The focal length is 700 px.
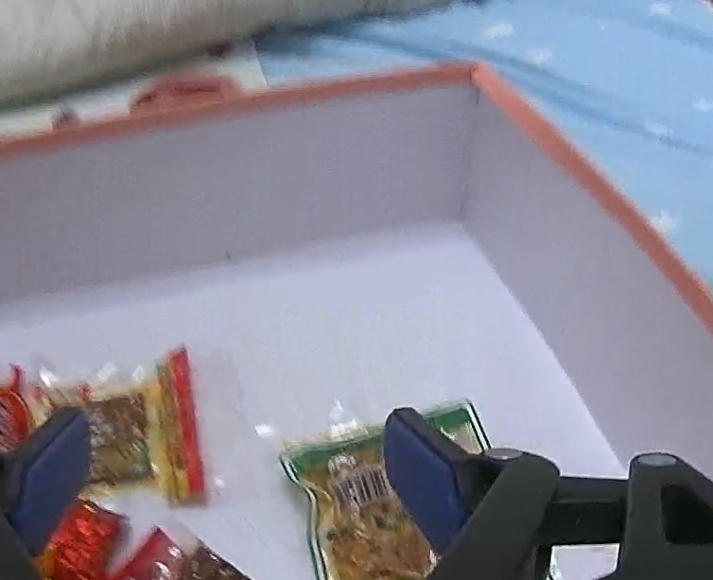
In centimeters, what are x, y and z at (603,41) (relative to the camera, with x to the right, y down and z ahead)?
(26.6, -25.2, 67.0)

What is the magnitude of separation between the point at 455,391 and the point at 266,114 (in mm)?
180

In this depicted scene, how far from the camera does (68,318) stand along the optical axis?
1.281ft

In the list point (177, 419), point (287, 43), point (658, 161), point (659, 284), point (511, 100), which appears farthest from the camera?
point (287, 43)

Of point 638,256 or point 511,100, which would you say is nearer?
point 638,256

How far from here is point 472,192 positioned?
1.440 feet

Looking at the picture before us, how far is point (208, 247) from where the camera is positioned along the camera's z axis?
418mm

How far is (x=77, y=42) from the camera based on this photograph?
525 mm

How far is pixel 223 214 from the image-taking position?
0.405 m

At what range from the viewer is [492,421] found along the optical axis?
1.175 feet

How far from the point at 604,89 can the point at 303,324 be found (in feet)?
1.263

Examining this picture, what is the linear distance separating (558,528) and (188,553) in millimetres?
230

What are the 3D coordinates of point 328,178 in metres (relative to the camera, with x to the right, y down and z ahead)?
(-0.016, -0.066, 0.414)

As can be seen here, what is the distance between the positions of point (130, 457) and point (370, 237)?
8.25 inches

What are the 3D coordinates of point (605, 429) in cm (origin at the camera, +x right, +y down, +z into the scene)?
(13.2, 7.3, 34.8)

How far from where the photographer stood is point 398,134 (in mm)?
410

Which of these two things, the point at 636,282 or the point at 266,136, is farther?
the point at 266,136

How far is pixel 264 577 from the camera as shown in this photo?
0.291m

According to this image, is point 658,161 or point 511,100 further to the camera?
point 658,161

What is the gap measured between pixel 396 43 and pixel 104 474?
477 mm

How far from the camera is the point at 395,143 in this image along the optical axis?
1.357 ft

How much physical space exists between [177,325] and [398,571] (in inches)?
7.61

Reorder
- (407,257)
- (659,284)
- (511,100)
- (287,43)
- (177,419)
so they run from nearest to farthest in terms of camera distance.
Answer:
1. (659,284)
2. (177,419)
3. (511,100)
4. (407,257)
5. (287,43)
